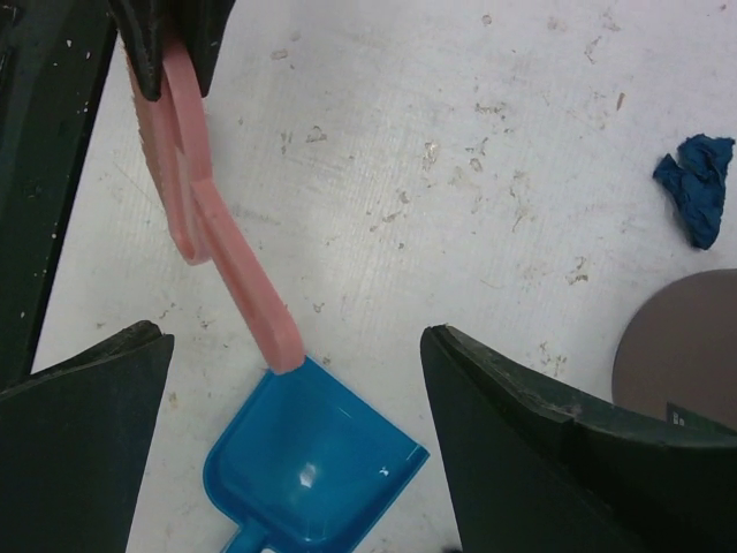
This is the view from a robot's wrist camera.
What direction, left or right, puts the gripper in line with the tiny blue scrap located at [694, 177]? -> right
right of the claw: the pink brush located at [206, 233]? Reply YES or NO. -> NO
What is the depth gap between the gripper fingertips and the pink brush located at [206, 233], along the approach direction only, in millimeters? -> about 40 millimeters
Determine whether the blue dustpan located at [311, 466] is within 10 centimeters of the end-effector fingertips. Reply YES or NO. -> NO
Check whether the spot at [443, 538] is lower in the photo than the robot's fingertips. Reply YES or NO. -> YES
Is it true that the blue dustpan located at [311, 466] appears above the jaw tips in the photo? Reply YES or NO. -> NO
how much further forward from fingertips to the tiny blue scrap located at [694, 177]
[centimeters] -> about 18.6 centimeters
